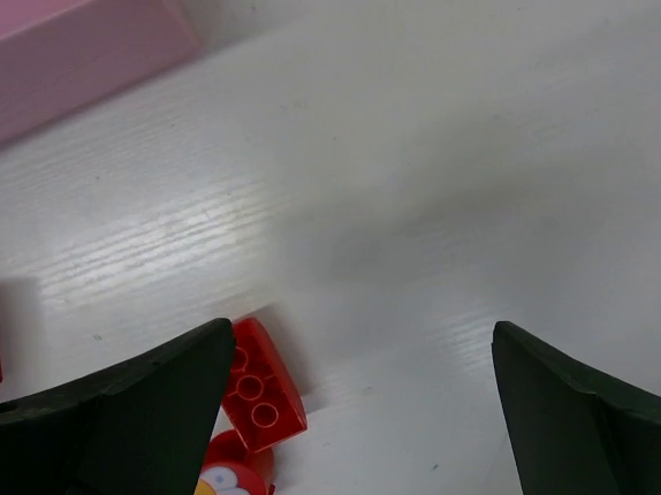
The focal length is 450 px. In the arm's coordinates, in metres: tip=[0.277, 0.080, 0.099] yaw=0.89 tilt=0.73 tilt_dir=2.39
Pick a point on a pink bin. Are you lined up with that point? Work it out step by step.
Pink bin: at (70, 52)
Spot straight below the gripper: (358, 286)
Error right in the picture ≈ -0.106 m
Error up in the picture ≈ 0.097 m
Picture right, in the arm's axes = (cos(yaw), sin(yaw)) = (cos(0.89), sin(0.89)) = (0.629, 0.777)
Picture up, in the arm's axes = (-sin(yaw), cos(yaw)) = (-0.777, 0.629)
Move = error right × picture right + error up × picture up = -0.106 × (0.629, 0.777) + 0.097 × (-0.777, 0.629) = (-0.142, -0.021) m
New position = tip + move = (0.277, 0.080) + (-0.142, -0.021) = (0.135, 0.059) m
Distance to move = √((-0.142)² + (-0.021)²) = 0.144 m
Lined up (within 0.02 m)? 0.144 ≥ 0.02, so no
